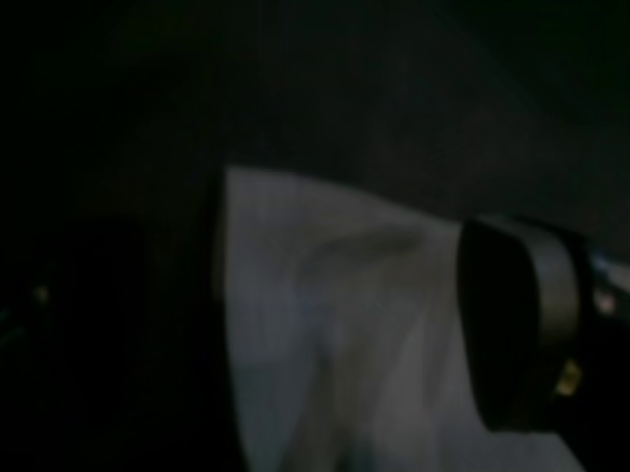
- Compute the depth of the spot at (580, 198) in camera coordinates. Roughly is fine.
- ~6 inches.
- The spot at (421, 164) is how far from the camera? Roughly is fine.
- ~5 inches.
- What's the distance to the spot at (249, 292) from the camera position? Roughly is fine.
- ~5 inches.
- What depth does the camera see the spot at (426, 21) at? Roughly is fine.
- ~5 inches.
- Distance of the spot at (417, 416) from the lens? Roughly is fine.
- ~5 inches.
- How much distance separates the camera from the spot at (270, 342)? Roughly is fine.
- ~5 inches.
